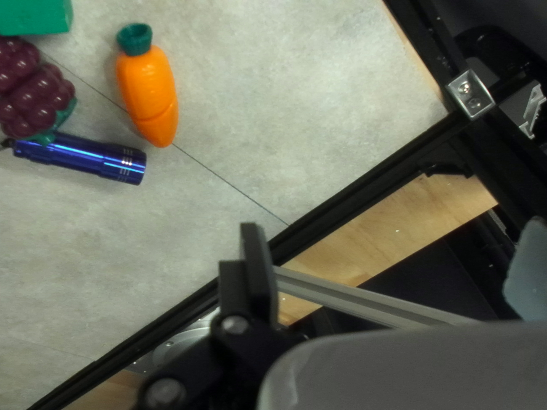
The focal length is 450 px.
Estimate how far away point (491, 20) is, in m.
0.33
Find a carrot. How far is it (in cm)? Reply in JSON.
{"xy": [145, 79], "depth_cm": 26.6}
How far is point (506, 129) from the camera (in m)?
0.32
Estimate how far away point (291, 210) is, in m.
0.41
